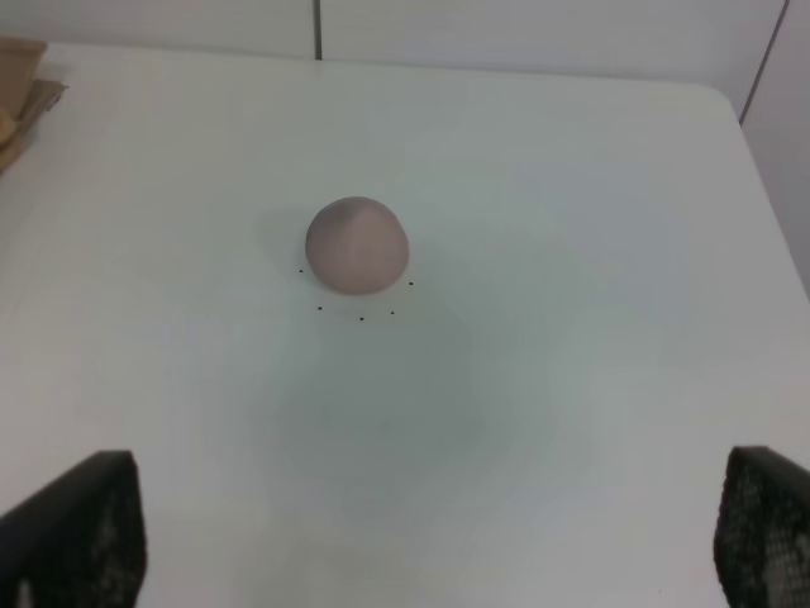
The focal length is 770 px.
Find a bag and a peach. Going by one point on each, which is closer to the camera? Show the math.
Bag: at (23, 95), depth: about 59.7 cm
Peach: at (357, 245), depth: about 48.1 cm
Compare the depths: 48.1 < 59.7
Closer: peach
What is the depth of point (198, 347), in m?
0.481
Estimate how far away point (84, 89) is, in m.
0.662
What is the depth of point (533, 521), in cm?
40.9
